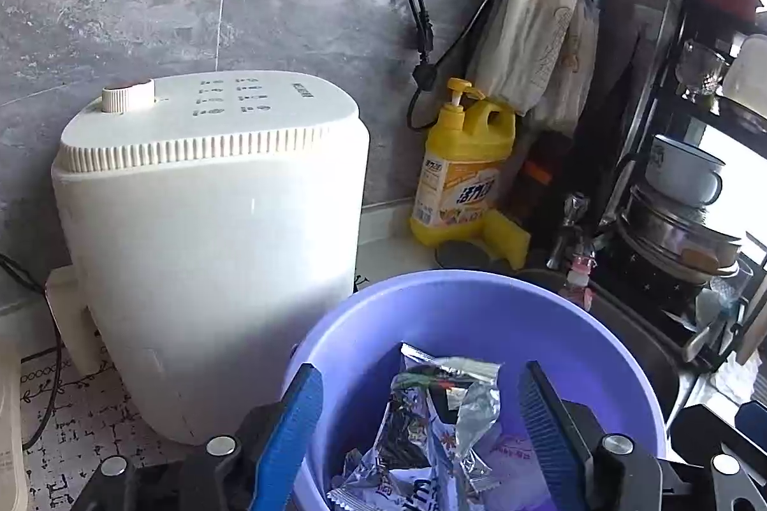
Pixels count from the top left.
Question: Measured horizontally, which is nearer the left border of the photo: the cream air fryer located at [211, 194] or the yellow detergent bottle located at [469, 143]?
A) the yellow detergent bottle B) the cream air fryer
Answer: B)

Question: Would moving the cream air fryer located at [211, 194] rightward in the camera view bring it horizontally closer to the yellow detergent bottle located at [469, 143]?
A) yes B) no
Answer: A)

